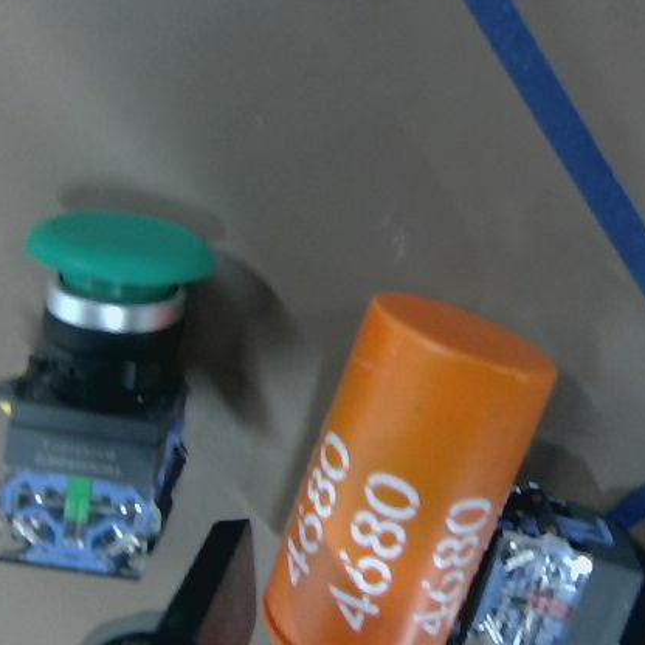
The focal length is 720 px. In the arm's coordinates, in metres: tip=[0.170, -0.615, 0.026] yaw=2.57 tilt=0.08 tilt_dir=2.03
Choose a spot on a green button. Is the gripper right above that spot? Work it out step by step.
Green button: at (124, 258)
Going straight down, the gripper lands at: (466, 533)
Error right in the picture ≈ -0.071 m
Error up in the picture ≈ 0.064 m
Picture right, in the arm's axes = (cos(yaw), sin(yaw)) = (cos(2.57), sin(2.57)) = (-0.841, 0.541)
Picture up, in the arm's axes = (-sin(yaw), cos(yaw)) = (-0.541, -0.841)
Move = error right × picture right + error up × picture up = -0.071 × (-0.841, 0.541) + 0.064 × (-0.541, -0.841) = (0.025, -0.092) m
New position = tip + move = (0.170, -0.615) + (0.025, -0.092) = (0.195, -0.707) m
Length of the move = √(0.025² + (-0.092)²) = 0.095 m
Lined up (within 0.02 m)? 0.095 ≥ 0.02, so no
